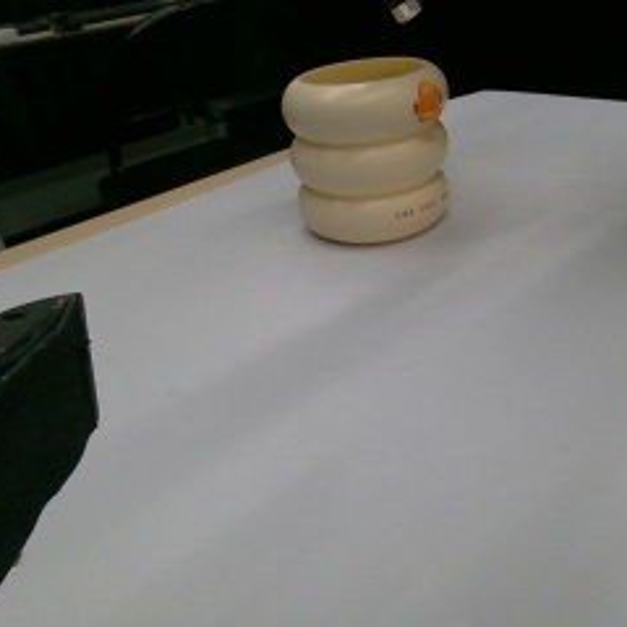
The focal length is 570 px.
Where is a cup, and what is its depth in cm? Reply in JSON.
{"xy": [361, 103], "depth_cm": 32.2}
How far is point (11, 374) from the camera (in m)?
0.069
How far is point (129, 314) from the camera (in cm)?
33.2
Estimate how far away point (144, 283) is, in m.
0.365
